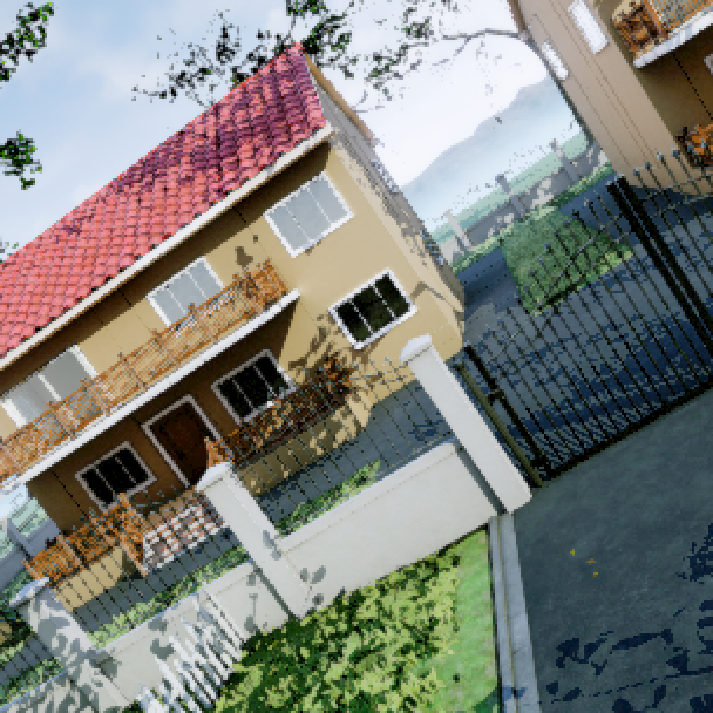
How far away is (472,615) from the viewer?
27.3ft

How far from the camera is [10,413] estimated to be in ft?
72.7

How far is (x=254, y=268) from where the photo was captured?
2009cm

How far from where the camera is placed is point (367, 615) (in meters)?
9.67

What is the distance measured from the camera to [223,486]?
33.7 feet

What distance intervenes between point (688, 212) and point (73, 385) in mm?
20089

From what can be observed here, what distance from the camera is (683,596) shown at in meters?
6.35

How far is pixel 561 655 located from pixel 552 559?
60.5 inches

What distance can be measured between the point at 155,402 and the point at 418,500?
42.9 ft

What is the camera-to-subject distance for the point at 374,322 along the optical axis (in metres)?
20.0

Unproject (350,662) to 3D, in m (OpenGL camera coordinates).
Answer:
(-0.04, -3.59, -9.13)

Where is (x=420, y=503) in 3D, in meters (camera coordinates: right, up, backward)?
(0.89, -1.92, -10.07)

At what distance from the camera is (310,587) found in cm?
1062

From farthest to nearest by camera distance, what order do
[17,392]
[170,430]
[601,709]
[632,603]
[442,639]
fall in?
1. [17,392]
2. [170,430]
3. [442,639]
4. [632,603]
5. [601,709]

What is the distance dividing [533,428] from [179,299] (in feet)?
39.0

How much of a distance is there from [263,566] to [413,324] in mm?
10482

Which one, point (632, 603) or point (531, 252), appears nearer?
point (632, 603)

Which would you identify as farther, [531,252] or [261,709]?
[531,252]

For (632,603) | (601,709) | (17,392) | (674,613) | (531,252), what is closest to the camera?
(601,709)

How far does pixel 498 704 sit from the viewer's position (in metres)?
6.79

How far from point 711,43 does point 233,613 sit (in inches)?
642

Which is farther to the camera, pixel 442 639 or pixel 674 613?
pixel 442 639

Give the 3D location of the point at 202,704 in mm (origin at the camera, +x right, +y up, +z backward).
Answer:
(-1918, -4387, -9930)
